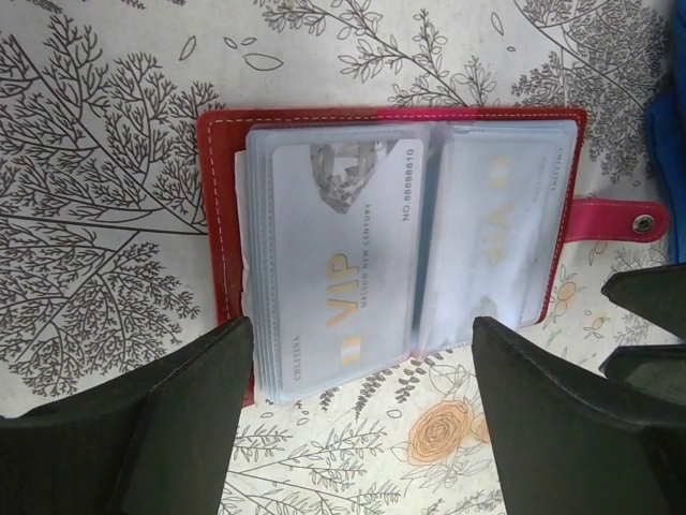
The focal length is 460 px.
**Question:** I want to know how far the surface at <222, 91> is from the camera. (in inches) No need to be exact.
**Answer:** Close to 5in.

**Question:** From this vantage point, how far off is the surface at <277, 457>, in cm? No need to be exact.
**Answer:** 19cm or so.

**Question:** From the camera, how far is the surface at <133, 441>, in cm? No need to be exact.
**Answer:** Roughly 7cm from the viewpoint.

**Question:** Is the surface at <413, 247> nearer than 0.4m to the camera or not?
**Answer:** Yes.

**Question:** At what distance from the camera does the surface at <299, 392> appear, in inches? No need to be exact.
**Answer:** The depth is 6in.

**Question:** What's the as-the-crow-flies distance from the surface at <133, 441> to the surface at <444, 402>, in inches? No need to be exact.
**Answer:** roughly 7in

